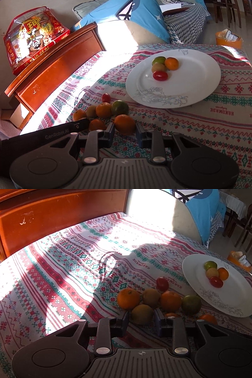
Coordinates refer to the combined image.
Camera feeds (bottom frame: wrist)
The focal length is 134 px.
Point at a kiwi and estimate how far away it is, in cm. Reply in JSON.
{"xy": [142, 312], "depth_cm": 16.0}
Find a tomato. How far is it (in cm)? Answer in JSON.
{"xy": [162, 284], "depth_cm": 21.8}
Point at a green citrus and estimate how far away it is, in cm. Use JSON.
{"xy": [191, 304], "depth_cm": 18.2}
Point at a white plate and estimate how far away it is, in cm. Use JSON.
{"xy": [237, 296], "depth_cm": 24.4}
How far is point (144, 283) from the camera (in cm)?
22.5
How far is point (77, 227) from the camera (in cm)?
31.2
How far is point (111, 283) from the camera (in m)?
0.21
